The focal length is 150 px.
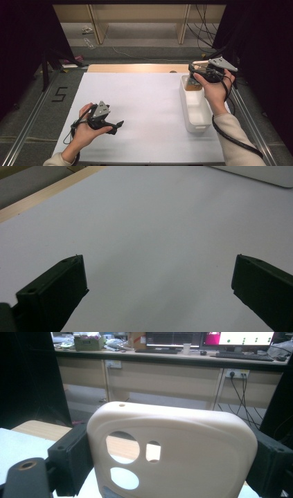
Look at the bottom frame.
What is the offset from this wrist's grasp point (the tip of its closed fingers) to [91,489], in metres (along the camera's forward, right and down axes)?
(0.209, -0.128, 0.155)

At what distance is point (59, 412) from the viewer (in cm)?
146.7

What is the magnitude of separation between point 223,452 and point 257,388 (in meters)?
1.58

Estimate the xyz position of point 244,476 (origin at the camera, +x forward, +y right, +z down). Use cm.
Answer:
(7.0, 4.6, 2.9)

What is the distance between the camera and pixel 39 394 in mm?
1355

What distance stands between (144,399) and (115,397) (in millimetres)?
513

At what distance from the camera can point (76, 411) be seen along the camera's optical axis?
2009mm

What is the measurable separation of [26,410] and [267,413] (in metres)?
2.00

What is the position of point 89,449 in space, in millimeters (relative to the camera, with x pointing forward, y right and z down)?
(81, -31, 18)

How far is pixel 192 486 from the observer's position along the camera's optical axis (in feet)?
0.25

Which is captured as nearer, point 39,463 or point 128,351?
point 39,463

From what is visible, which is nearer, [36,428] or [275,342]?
[36,428]

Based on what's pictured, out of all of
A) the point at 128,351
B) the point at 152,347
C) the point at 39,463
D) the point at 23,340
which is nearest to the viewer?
the point at 39,463

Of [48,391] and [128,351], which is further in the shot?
[128,351]

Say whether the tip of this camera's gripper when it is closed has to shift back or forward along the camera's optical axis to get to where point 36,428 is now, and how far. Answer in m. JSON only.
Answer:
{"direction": "forward", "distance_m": 0.430}

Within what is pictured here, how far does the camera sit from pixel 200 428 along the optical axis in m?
0.07

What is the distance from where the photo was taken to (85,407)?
2101 millimetres

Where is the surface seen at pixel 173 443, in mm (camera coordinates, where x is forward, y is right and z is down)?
(69, 13, 13)

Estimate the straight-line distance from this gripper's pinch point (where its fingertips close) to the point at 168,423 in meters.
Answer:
0.05

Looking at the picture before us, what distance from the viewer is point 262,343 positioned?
1.46 m

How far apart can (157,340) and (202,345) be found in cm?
51.5

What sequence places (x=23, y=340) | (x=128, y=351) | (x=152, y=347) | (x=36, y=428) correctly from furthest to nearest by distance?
(x=152, y=347)
(x=128, y=351)
(x=23, y=340)
(x=36, y=428)

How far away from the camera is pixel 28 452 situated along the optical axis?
41.6 centimetres

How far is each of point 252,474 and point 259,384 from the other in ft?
5.09

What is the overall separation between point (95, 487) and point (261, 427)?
1.29 metres

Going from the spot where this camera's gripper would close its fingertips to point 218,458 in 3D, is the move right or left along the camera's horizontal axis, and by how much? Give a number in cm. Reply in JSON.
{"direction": "right", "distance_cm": 2.3}

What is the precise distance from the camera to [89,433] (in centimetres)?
7.7
